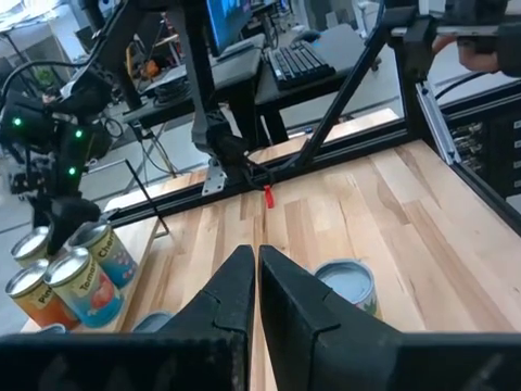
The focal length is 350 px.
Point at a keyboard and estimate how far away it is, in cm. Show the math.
Pixel: (299, 65)
Endpoints: (273, 72), (320, 56)
Span in pixels = sqrt((320 - 273)^2 + (72 - 56)^2) = 50 px
Physical span: about 14.3 cm
Distance = focal length * physical span / span in pixels = 350 * 14.3 / 50 = 100.1 cm
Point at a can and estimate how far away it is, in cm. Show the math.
Pixel: (81, 284)
Endpoints: (60, 258), (110, 322)
Span in pixels = sqrt((110 - 60)^2 + (322 - 258)^2) = 81 px
Physical span: about 11.4 cm
Distance = focal length * physical span / span in pixels = 350 * 11.4 / 81 = 49.3 cm
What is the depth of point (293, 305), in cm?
6.8
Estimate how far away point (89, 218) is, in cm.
54.8
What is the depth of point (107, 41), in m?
0.54
